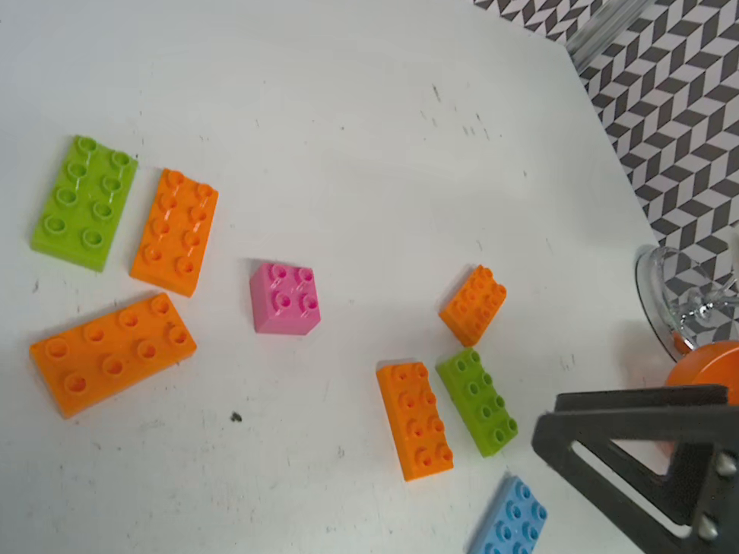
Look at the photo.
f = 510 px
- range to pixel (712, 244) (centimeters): 67
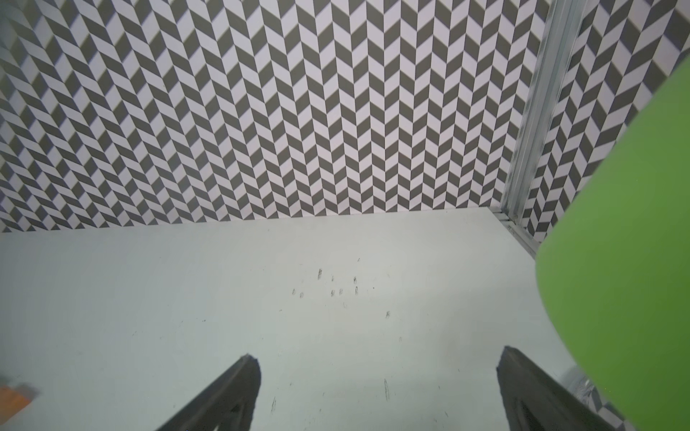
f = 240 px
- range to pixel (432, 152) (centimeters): 45
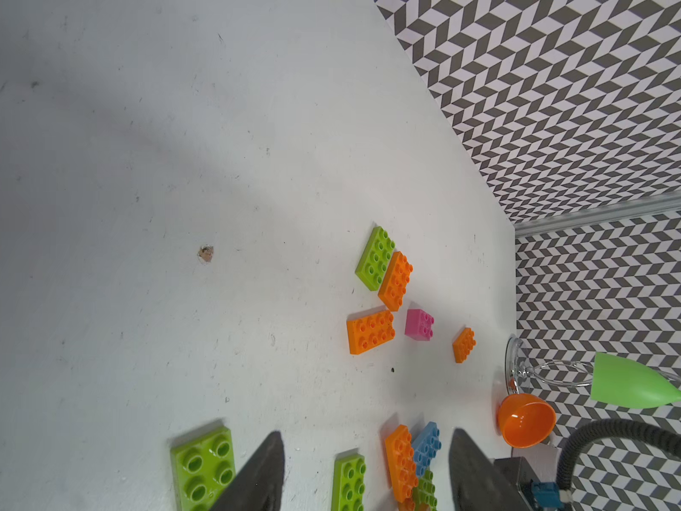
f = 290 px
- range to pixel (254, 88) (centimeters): 25
